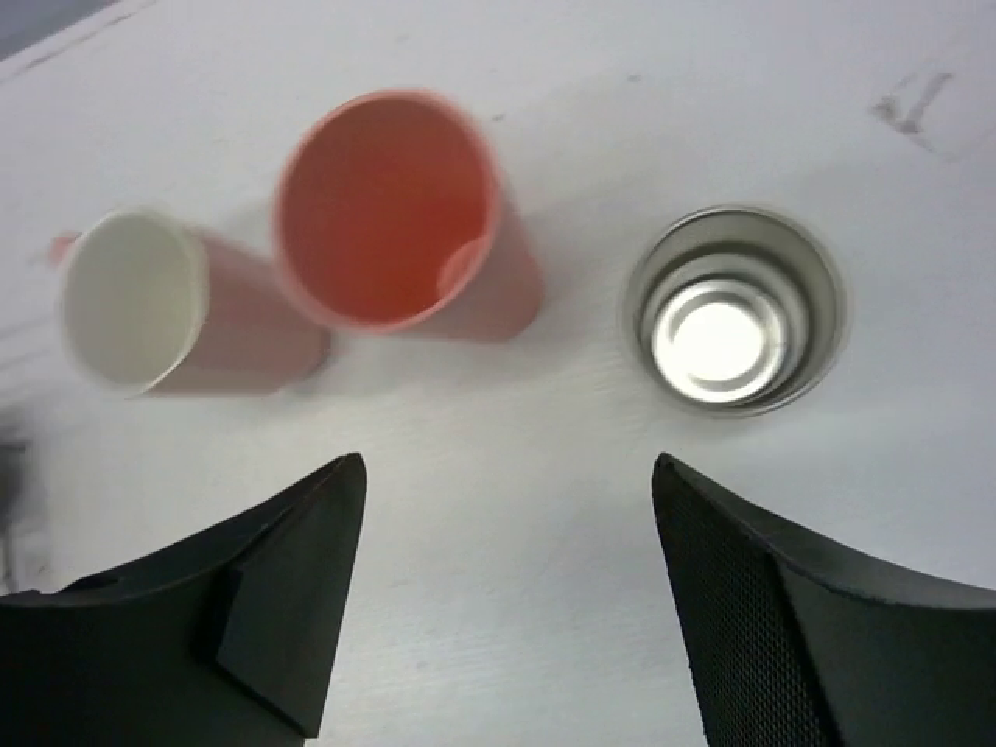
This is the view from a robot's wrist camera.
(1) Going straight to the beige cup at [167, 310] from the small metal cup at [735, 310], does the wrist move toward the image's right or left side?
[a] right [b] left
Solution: b
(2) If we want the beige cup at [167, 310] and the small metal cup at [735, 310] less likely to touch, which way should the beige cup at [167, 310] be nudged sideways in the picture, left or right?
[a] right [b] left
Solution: b
